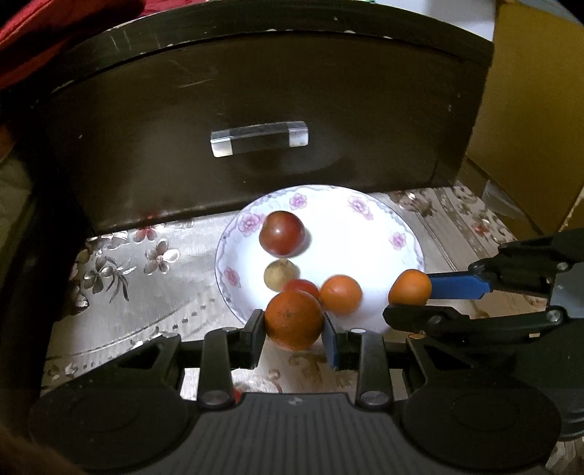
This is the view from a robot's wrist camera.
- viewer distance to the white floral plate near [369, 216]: 0.27m
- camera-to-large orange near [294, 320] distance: 0.13m
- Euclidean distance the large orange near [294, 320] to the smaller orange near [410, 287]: 0.07m
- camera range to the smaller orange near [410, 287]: 0.15m
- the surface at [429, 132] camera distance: 0.27m
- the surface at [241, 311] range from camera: 0.19m
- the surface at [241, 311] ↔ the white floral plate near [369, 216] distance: 0.16m
